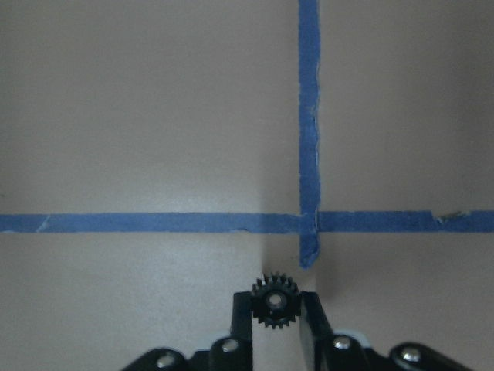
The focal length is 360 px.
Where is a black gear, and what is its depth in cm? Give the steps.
Pixel: (275, 294)
Edges: (275, 273), (275, 326)
Size in pixels = 326 − 273 = 53 px
Actual size ≈ 2.2 cm
Distance = focal length × actual size ÷ size in pixels = 360 × 2.2 ÷ 53 = 14.9 cm
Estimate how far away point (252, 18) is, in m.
0.168
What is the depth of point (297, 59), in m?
0.166
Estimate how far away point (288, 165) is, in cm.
17.0
